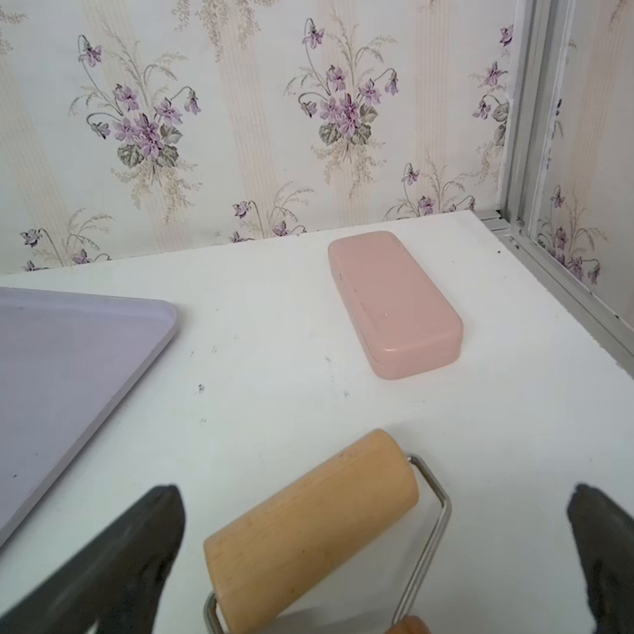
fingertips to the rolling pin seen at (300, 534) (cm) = 10.6
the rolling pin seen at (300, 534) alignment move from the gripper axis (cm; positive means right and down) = [-3.1, 8.7]
